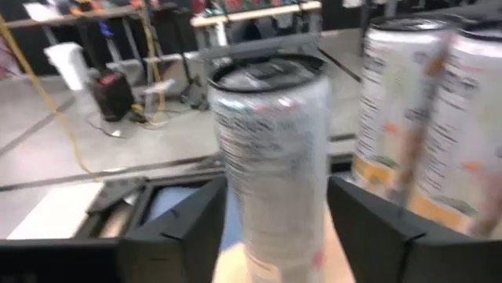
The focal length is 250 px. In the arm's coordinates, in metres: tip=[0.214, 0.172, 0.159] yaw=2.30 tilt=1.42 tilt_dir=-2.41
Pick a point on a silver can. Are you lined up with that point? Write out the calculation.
Silver can: pixel (270, 157)
Where the gripper would land if lowered vertically: (276, 187)
Offset right in the image ≈ -0.003 m
Offset up in the image ≈ 0.000 m
Image right, in the arm's axes = (cos(yaw), sin(yaw)) = (cos(2.30), sin(2.30)) = (-0.666, 0.746)
Image up, in the arm's axes = (-sin(yaw), cos(yaw)) = (-0.746, -0.666)
Move = offset right × image right + offset up × image up = -0.003 × (-0.666, 0.746) + 0.000 × (-0.746, -0.666) = (0.002, -0.002) m
Goal = tip + move = (0.214, 0.172) + (0.002, -0.002) = (0.216, 0.170) m
Length of the move = √(0.002² + (-0.002)²) = 0.003 m
Lined up (within 0.02 m)? 0.003 < 0.02, so yes
